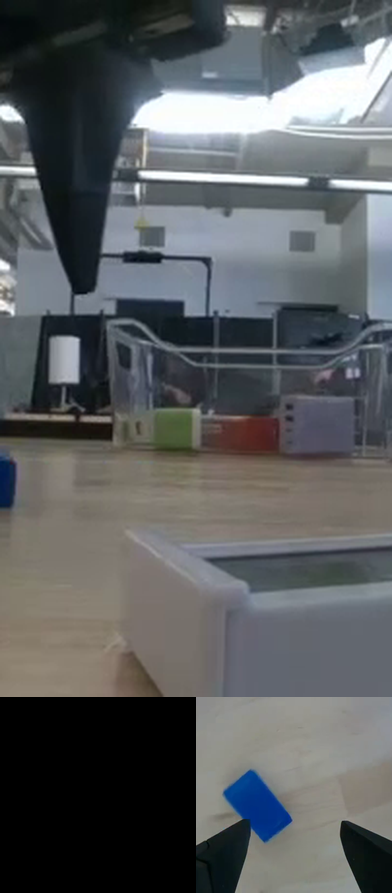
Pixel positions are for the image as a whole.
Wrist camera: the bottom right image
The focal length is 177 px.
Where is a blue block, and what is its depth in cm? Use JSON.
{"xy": [257, 804], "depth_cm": 16.5}
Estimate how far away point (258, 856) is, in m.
0.184
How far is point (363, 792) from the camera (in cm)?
19.3
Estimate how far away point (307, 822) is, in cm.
18.8
